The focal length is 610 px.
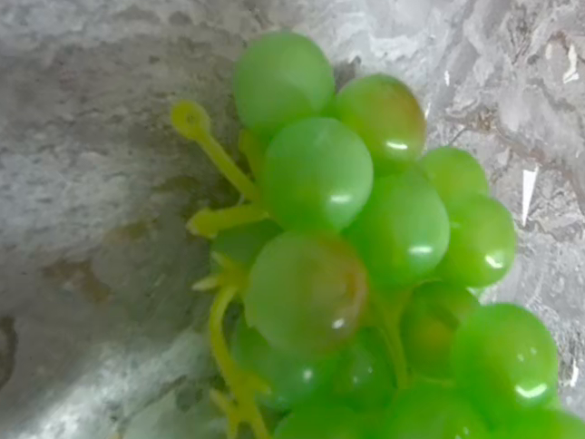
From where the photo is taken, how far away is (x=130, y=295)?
12.0cm

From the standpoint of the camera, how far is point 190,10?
0.115 meters

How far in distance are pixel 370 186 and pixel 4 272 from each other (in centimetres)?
5.9

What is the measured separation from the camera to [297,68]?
10.2 centimetres

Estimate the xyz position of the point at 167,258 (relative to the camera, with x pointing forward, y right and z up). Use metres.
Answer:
(0.123, -0.023, -0.006)

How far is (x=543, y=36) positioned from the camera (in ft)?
0.643

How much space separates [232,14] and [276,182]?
0.147 ft

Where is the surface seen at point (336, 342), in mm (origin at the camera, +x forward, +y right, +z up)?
(86, 6, -15)

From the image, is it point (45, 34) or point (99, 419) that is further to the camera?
point (99, 419)

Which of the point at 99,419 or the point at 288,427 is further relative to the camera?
the point at 99,419

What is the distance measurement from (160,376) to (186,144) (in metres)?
0.043

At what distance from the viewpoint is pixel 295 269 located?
0.085 metres

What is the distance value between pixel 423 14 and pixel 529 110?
0.213ft

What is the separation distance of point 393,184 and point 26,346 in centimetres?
6.5

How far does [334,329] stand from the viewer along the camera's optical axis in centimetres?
8.5

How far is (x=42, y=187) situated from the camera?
0.348 ft

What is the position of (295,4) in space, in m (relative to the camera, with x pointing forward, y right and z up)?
(0.130, 0.001, 0.044)

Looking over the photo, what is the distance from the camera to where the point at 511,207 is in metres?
0.201

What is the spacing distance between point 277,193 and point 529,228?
0.483ft

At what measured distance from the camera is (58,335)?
0.113 metres

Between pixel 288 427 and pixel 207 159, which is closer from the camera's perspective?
pixel 288 427
